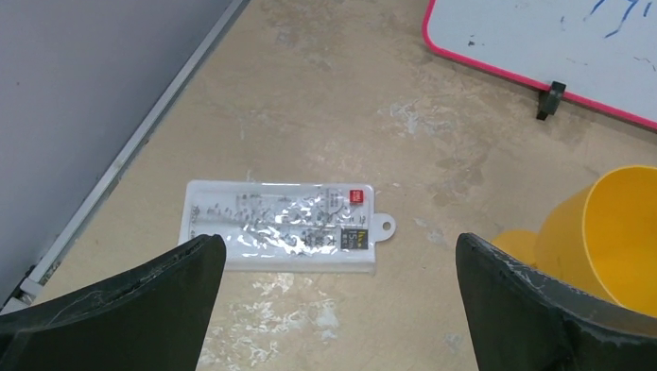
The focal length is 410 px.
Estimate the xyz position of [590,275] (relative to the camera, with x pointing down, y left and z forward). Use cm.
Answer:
(4.7, -13.7, 20.2)

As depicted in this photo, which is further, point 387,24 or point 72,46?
point 387,24

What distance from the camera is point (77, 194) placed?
16.10 inches

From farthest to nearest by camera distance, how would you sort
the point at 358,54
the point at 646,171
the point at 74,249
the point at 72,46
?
the point at 358,54 → the point at 74,249 → the point at 72,46 → the point at 646,171

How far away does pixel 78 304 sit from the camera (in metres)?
0.086

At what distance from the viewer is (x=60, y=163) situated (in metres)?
0.373

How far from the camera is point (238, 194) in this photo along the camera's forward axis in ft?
1.265

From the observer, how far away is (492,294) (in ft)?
0.354

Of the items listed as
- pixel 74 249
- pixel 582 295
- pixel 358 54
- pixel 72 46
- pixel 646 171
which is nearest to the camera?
pixel 582 295

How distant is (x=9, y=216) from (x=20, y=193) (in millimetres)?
22

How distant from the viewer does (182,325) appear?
117mm

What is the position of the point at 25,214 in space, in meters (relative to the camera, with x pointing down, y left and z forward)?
(0.025, 0.257, 0.365)

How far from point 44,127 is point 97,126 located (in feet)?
0.174

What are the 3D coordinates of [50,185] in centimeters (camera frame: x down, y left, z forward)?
(0.0, 24.3, 37.4)

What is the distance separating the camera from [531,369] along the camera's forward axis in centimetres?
8.4

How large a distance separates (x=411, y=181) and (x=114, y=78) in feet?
0.956

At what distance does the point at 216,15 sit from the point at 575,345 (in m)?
0.492

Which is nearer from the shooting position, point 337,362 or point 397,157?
point 337,362

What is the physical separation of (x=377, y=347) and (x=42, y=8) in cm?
36.0

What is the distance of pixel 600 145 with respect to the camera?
1.291ft

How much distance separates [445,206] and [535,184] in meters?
0.094

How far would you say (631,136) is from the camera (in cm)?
39.6

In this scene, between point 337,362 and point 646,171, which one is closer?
point 646,171
